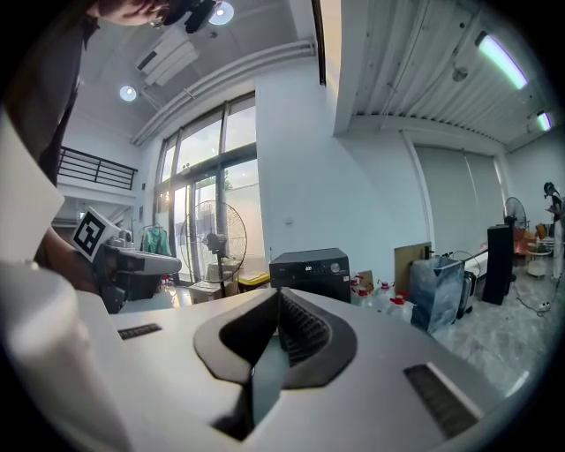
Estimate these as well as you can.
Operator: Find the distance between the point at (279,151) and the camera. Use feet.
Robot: 6.2 feet
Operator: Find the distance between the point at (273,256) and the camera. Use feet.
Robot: 6.0 feet
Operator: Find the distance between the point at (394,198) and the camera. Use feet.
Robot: 4.9 feet
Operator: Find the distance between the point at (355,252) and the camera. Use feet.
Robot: 5.2 feet
